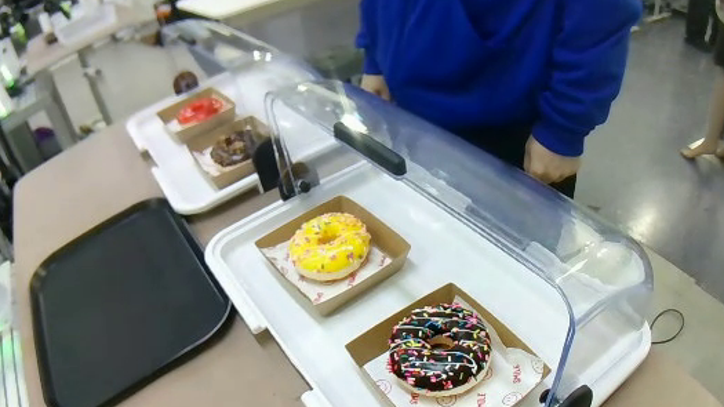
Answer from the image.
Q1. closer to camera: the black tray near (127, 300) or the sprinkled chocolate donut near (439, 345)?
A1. the sprinkled chocolate donut

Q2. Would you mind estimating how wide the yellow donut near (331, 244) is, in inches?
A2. 3.6 in

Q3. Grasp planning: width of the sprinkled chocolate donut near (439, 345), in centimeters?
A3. 8.9 cm

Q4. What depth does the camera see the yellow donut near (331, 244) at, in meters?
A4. 0.555 m

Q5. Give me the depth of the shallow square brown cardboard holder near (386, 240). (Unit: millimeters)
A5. 563 mm

